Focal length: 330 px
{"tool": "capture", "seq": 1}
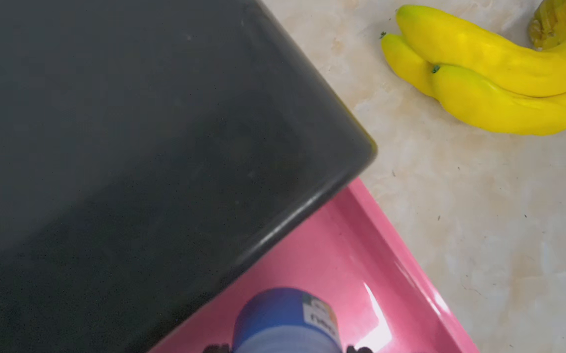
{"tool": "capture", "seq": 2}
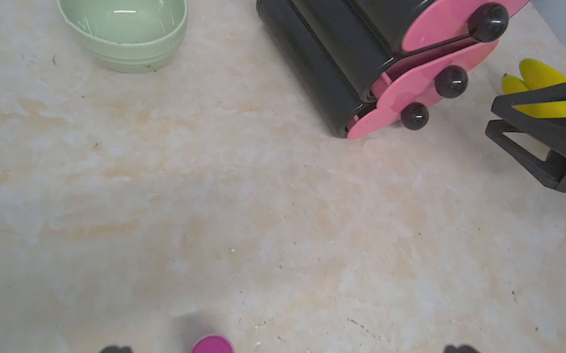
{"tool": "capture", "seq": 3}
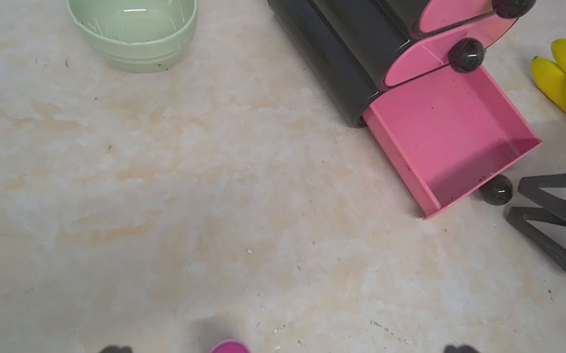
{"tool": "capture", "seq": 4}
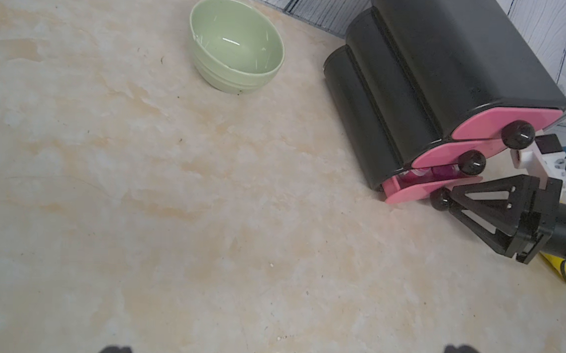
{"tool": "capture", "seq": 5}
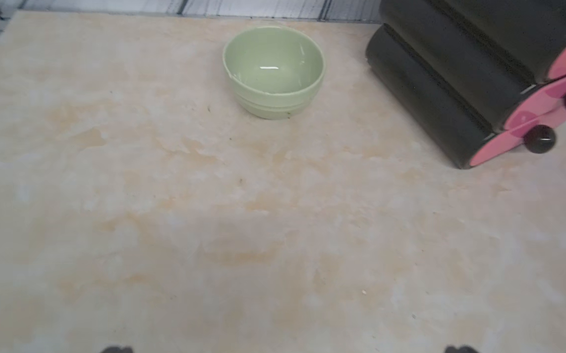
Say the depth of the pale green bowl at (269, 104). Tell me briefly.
About 351 millimetres from the camera.

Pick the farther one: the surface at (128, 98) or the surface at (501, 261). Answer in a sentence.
The surface at (128, 98), it's more distant.

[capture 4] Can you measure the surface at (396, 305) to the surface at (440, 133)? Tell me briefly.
~183 millimetres

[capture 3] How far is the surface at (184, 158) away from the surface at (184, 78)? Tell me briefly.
~89 millimetres

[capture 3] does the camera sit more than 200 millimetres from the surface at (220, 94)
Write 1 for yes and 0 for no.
1

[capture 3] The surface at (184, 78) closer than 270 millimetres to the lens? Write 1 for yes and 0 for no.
0

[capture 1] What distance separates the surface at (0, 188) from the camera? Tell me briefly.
Approximately 78 millimetres.

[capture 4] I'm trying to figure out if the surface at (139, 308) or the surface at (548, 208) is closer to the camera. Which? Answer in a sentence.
It's the surface at (139, 308).

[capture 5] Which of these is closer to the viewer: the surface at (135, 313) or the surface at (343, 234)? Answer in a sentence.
The surface at (135, 313) is closer to the camera.

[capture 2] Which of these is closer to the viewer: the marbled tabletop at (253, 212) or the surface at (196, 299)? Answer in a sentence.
The surface at (196, 299) is nearer the lens.

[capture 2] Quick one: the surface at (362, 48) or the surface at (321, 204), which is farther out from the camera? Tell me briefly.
Looks like the surface at (321, 204).

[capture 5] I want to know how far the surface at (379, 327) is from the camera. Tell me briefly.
Looks like 280 millimetres.

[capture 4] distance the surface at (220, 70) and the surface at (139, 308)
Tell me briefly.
roughly 224 millimetres

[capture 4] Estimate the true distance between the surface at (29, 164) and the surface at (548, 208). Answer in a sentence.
I'd say 491 millimetres.

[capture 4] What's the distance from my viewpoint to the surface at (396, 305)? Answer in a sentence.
I'd estimate 378 millimetres.

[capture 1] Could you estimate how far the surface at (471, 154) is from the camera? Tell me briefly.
Roughly 280 millimetres from the viewpoint.

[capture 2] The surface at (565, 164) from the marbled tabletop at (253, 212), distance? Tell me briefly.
Looks like 280 millimetres.

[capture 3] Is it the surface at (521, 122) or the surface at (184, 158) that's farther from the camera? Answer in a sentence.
That's the surface at (521, 122).

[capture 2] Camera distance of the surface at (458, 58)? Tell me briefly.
About 322 millimetres.

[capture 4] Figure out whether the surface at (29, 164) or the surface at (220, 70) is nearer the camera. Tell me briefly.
The surface at (29, 164), I think.

